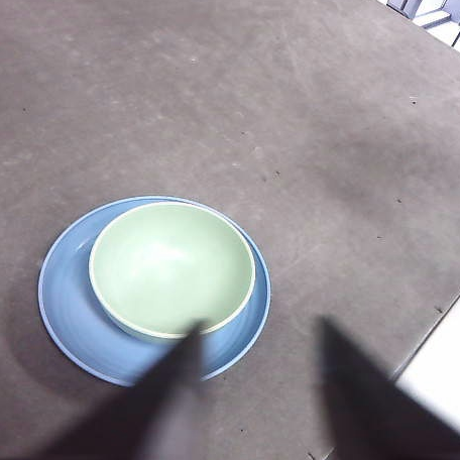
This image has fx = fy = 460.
Tell me how wide the bowl is. Roughly is fine. Answer: around 14cm
How distant is the plate at pixel (82, 330) from the bowl at pixel (171, 267)? Roughly is fine. Answer: around 10cm
Which is nearer in depth, the bowl or the plate at pixel (82, 330)? Answer: the plate
